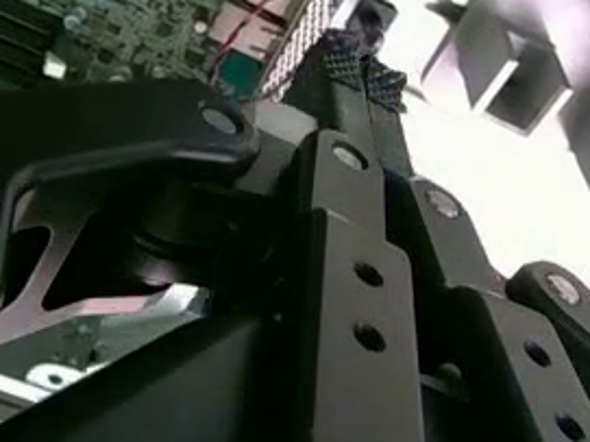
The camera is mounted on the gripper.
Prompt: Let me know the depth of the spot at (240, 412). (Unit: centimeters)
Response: 7.9 centimetres

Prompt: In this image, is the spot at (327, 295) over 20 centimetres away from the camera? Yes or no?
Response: No

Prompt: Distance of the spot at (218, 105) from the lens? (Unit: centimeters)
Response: 11.6 centimetres

